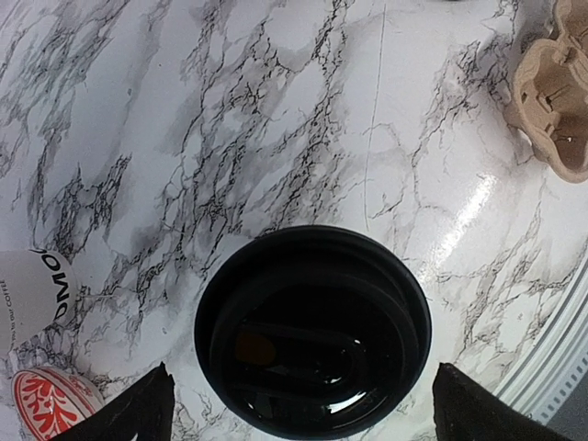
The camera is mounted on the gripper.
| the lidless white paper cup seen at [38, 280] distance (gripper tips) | 22 cm. |
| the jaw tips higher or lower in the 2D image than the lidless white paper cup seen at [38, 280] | Lower. |
